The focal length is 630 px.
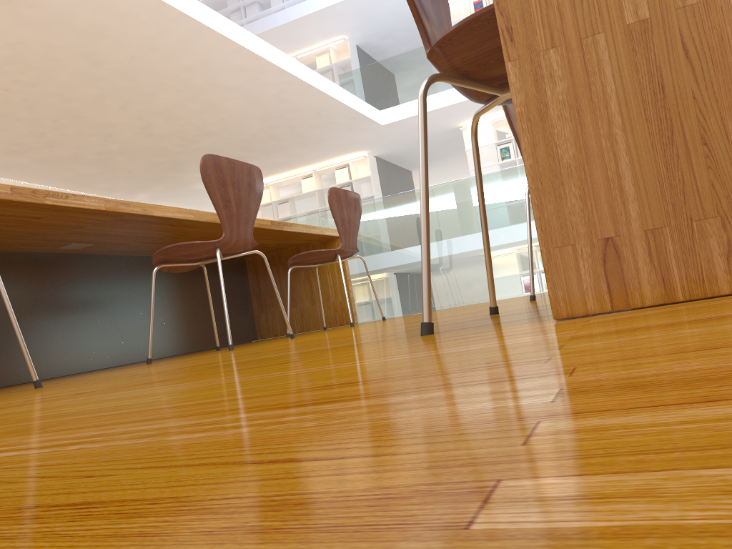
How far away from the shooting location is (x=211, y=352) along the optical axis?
2.55 metres

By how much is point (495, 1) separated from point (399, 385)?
489 millimetres

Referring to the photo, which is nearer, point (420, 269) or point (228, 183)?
point (228, 183)

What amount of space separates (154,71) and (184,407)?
7146mm

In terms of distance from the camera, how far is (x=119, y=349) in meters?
3.13

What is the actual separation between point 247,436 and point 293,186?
12.2 m

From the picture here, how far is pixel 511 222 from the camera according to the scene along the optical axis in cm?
377

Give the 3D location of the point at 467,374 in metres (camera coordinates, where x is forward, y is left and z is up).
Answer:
(0.31, -0.05, -0.05)

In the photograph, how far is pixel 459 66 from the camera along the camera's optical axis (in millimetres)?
892

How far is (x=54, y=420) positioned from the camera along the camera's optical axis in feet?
1.51

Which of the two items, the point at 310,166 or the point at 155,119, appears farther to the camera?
the point at 310,166

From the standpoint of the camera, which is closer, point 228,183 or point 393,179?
point 228,183

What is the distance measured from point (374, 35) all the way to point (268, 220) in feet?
28.1

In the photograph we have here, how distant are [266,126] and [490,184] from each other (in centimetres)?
557

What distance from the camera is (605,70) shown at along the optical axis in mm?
610

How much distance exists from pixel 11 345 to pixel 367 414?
9.18 feet

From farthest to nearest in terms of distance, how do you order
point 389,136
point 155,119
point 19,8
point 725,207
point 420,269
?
point 389,136, point 155,119, point 19,8, point 420,269, point 725,207

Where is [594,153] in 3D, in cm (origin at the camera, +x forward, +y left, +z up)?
(61, -22, 12)

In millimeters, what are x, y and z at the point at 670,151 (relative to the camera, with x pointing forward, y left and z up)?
(588, -282, 114)

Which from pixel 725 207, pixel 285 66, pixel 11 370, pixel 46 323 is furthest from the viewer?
pixel 285 66

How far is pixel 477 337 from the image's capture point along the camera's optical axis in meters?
0.60

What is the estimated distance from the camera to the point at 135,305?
328 centimetres

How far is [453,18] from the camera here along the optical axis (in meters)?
10.1
